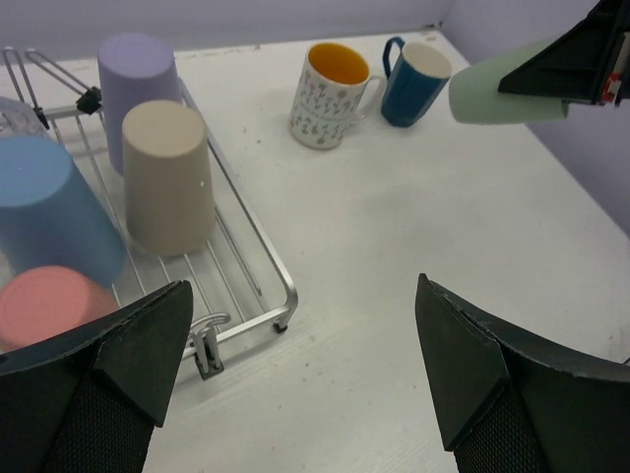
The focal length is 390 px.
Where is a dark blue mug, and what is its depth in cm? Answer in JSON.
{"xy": [413, 79], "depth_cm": 55.1}
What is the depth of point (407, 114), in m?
0.61
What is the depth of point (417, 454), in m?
0.39
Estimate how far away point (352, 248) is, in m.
0.49
